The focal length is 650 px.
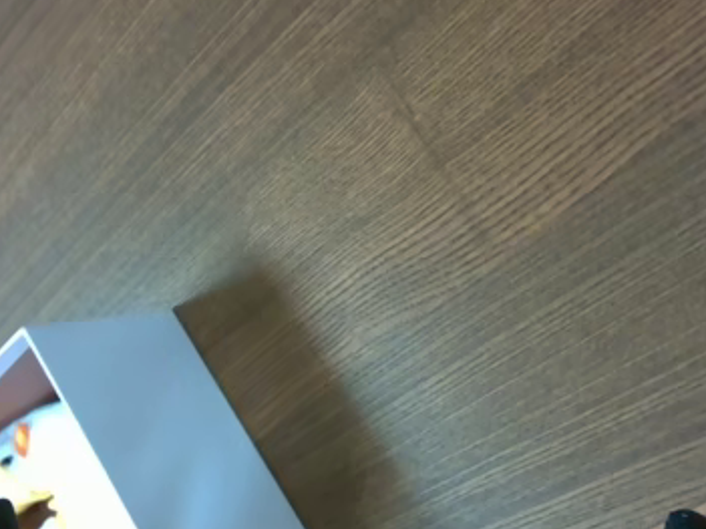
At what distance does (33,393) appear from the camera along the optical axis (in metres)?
0.31

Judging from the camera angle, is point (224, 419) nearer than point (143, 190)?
Yes

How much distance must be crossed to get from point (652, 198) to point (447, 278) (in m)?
0.09

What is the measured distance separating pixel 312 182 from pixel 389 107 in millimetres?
49

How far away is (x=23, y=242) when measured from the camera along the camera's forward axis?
0.39 meters

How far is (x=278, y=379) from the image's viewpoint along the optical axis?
317mm

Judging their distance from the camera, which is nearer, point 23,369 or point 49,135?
point 23,369

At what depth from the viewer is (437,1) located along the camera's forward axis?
27.9 cm

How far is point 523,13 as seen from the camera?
0.26 meters

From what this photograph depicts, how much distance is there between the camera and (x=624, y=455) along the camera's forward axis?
9.83 inches

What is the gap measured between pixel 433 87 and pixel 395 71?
0.064 feet

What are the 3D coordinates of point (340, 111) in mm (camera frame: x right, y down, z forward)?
(-5, -69, 299)

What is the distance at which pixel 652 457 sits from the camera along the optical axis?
24.5 cm

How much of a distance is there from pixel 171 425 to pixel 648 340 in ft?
0.67

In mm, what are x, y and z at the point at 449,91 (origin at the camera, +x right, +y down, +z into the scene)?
(40, -72, 277)

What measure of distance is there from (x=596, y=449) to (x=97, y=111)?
306mm

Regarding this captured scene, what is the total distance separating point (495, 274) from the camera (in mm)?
270

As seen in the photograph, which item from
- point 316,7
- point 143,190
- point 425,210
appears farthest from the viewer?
point 143,190

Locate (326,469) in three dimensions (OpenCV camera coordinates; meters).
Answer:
(-0.012, 0.098, 0.306)

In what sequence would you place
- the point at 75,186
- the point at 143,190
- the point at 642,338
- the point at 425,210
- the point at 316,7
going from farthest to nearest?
1. the point at 75,186
2. the point at 143,190
3. the point at 316,7
4. the point at 425,210
5. the point at 642,338

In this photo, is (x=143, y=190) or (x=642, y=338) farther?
(x=143, y=190)

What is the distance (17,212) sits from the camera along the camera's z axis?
39.6 cm

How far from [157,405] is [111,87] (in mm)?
179
